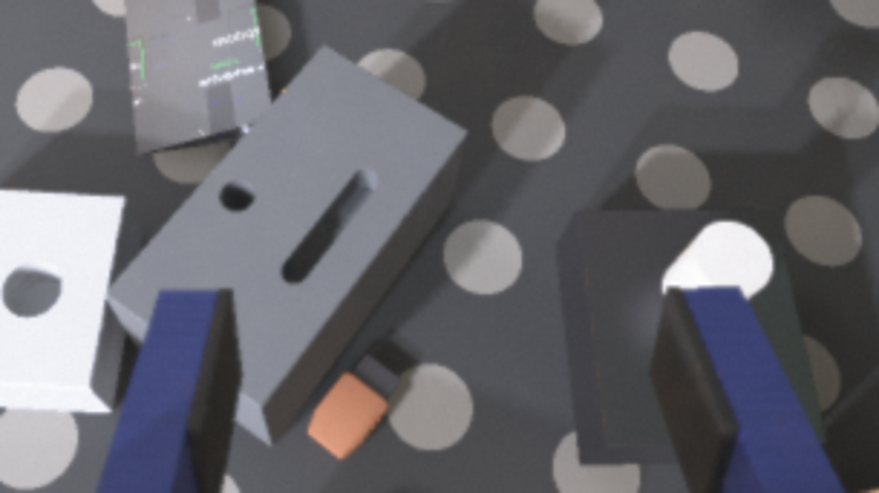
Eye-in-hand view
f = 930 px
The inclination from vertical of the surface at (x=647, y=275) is 89°.
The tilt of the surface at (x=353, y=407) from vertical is 90°.
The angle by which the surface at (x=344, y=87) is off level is 0°.
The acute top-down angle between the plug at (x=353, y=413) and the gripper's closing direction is 53°.
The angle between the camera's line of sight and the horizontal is 67°.
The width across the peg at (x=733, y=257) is 1 inch.
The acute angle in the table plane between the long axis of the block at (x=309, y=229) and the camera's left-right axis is 57°.
